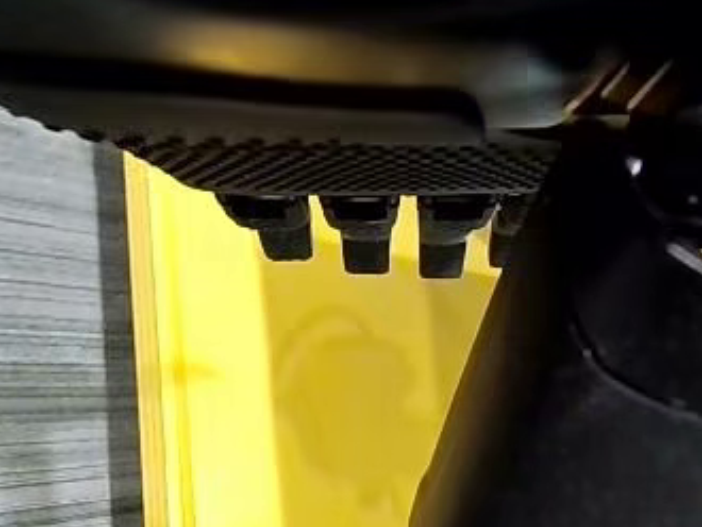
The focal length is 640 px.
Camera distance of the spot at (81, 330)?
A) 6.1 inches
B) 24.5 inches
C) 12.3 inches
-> B) 24.5 inches
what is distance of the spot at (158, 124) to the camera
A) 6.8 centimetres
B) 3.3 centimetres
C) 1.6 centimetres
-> A) 6.8 centimetres
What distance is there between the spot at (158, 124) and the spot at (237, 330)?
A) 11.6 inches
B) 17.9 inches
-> B) 17.9 inches
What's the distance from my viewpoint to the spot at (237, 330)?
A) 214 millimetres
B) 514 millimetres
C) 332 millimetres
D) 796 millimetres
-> B) 514 millimetres
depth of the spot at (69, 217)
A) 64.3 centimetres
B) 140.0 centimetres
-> A) 64.3 centimetres
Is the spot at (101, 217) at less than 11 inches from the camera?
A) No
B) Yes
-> A) No
